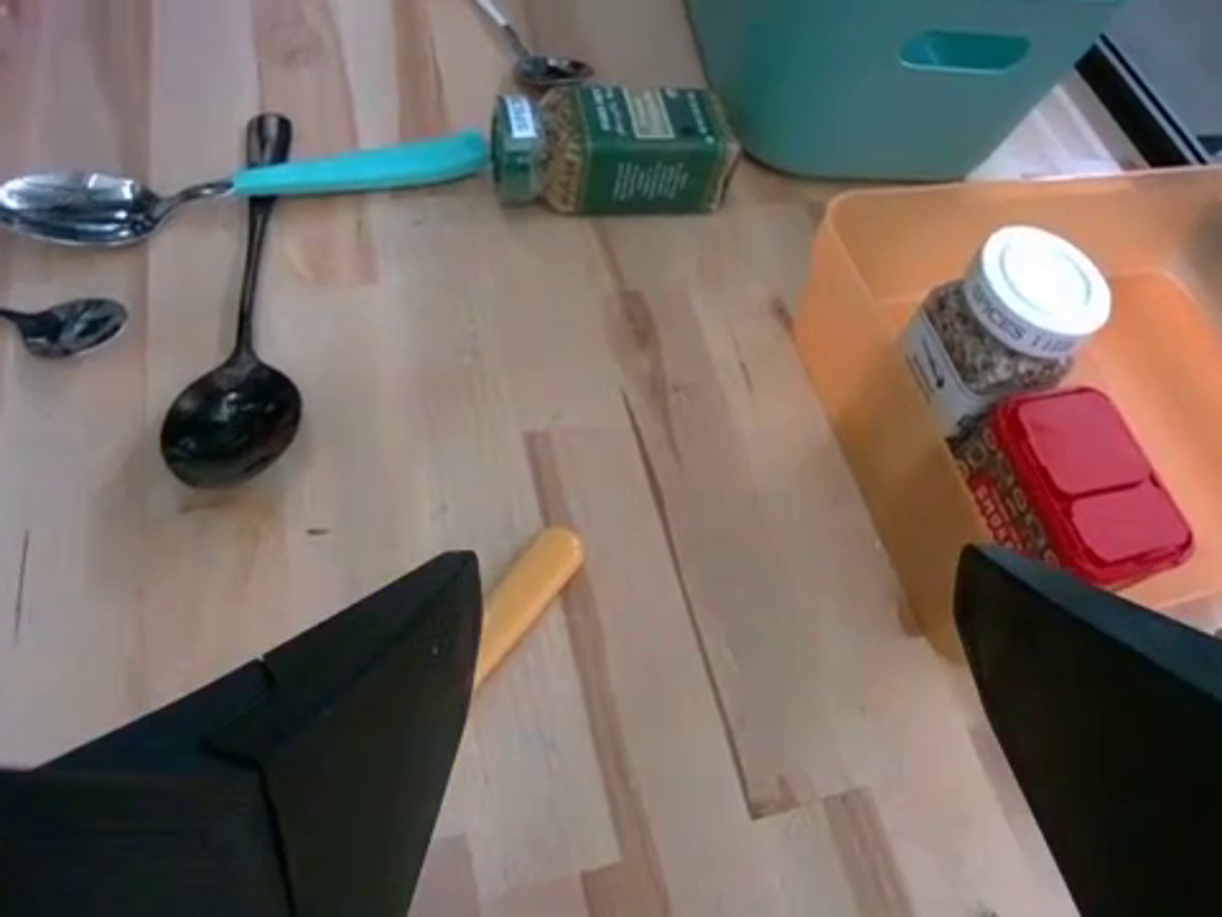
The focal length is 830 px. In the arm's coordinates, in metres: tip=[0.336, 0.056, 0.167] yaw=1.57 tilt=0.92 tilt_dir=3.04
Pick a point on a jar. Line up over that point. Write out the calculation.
Jar: pixel (1001, 327)
Where the gripper would land: (621, 809)
Offset right in the image ≈ 0.107 m
Offset up in the image ≈ 0.127 m
Image right, in the arm's axes = (cos(yaw), sin(yaw)) = (cos(1.57), sin(1.57)) = (0.001, 1.000)
Image up, in the arm's axes = (-sin(yaw), cos(yaw)) = (-1.000, 0.001)
Move = offset right × image right + offset up × image up = 0.107 × (0.001, 1.000) + 0.127 × (-1.000, 0.001) = (-0.127, 0.107) m
Goal = tip + move = (0.336, 0.056) + (-0.127, 0.107) = (0.209, 0.163) m
Distance to move = √((-0.127)² + 0.107²) = 0.166 m
Lined up already (within 0.02 m)? 0.166 ≥ 0.02, so no
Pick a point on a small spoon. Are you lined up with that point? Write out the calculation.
Small spoon: pixel (232, 421)
Where the gripper would land: (621, 809)
Offset right in the image ≈ -0.136 m
Offset up in the image ≈ 0.111 m
Image right, in the arm's axes = (cos(yaw), sin(yaw)) = (cos(1.57), sin(1.57)) = (0.001, 1.000)
Image up, in the arm's axes = (-sin(yaw), cos(yaw)) = (-1.000, 0.001)
Move = offset right × image right + offset up × image up = -0.136 × (0.001, 1.000) + 0.111 × (-1.000, 0.001) = (-0.111, -0.136) m
Goal = tip + move = (0.336, 0.056) + (-0.111, -0.136) = (0.225, -0.080) m
Distance to move = √((-0.111)² + (-0.136)²) = 0.176 m
Lined up (within 0.02 m)? 0.176 ≥ 0.02, so no
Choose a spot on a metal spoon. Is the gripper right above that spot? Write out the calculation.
Metal spoon: pixel (72, 207)
Where the gripper would land: (621, 809)
Offset right in the image ≈ -0.222 m
Offset up in the image ≈ 0.206 m
Image right, in the arm's axes = (cos(yaw), sin(yaw)) = (cos(1.57), sin(1.57)) = (0.001, 1.000)
Image up, in the arm's axes = (-sin(yaw), cos(yaw)) = (-1.000, 0.001)
Move = offset right × image right + offset up × image up = -0.222 × (0.001, 1.000) + 0.206 × (-1.000, 0.001) = (-0.206, -0.222) m
Goal = tip + move = (0.336, 0.056) + (-0.206, -0.222) = (0.130, -0.166) m
Distance to move = √((-0.206)² + (-0.222)²) = 0.303 m
Lined up (within 0.02 m)? 0.303 ≥ 0.02, so no
